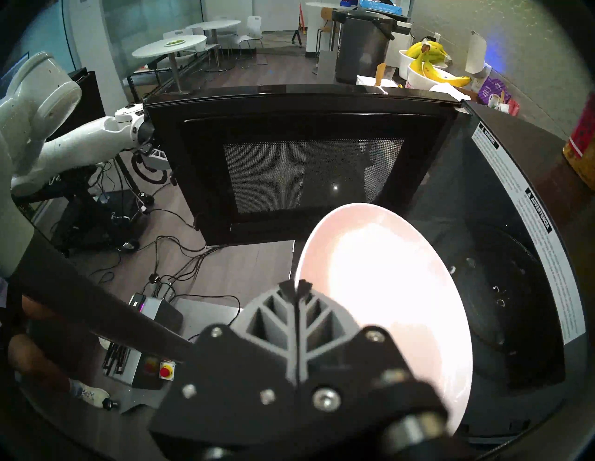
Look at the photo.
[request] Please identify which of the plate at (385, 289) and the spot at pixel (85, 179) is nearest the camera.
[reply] That would be the plate at (385, 289).
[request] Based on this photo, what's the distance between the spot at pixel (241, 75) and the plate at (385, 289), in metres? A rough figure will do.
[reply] Just about 4.16 metres.
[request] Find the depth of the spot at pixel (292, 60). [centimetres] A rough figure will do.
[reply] Depth: 395 centimetres.
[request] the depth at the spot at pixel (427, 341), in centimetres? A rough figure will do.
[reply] Close to 18 centimetres.
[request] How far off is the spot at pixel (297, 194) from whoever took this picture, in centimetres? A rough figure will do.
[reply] Roughly 40 centimetres from the viewpoint.
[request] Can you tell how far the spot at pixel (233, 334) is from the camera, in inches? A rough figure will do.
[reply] Depth: 3 inches.
